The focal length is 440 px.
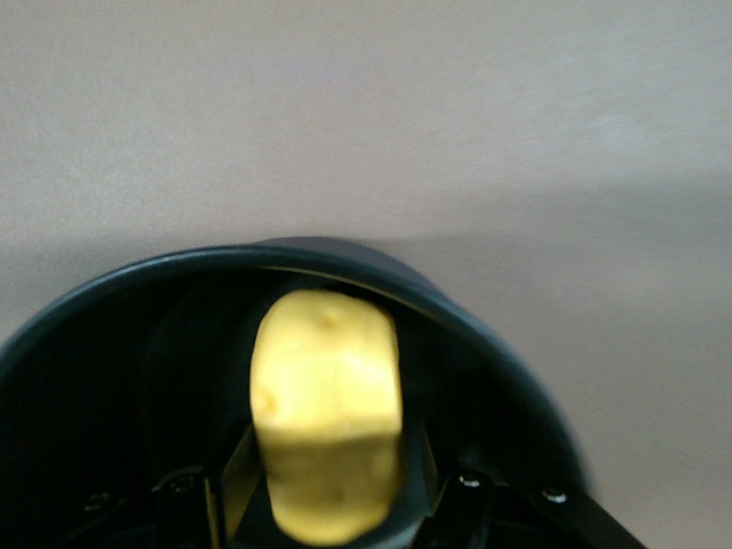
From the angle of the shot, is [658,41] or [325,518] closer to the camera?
[325,518]

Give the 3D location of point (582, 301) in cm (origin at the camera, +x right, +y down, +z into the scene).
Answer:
(9.0, 1.1, 18.6)

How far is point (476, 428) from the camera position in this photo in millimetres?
193

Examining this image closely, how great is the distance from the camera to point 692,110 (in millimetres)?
173

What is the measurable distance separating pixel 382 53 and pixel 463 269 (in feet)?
0.30

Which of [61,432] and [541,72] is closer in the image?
[61,432]

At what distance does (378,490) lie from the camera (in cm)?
14.7

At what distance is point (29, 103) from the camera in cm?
17.7

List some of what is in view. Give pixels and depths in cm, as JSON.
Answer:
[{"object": "potato", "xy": [327, 413], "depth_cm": 14.1}]

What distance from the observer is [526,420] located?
0.543 feet

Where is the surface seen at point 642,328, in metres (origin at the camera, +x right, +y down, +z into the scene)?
(0.117, 0.022, 0.187)

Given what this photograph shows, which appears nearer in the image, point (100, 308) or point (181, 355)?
point (100, 308)

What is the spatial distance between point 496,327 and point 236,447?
0.370 feet

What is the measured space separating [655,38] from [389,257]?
0.13 metres

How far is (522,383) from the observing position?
0.16 meters

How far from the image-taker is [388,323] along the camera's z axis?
152mm

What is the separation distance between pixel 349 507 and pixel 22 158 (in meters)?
0.19

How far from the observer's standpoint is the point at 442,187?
0.18 meters
